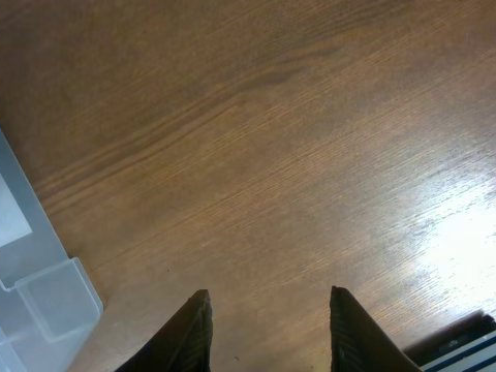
| the container @ (19, 305) left-right offset from the jaws | left 25.9 cm |
| forward distance from the jaw tips along the gripper's pointing direction to the container @ (19, 305) | 19.3 cm |
